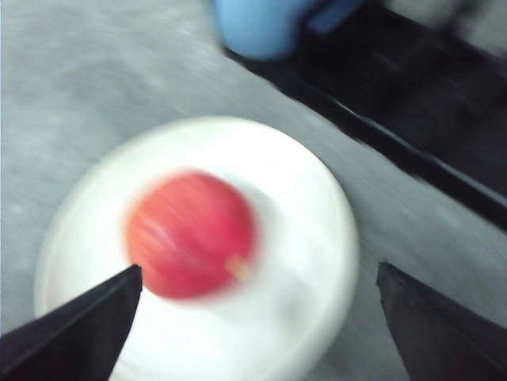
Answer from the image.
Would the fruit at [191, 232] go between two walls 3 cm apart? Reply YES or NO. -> NO.
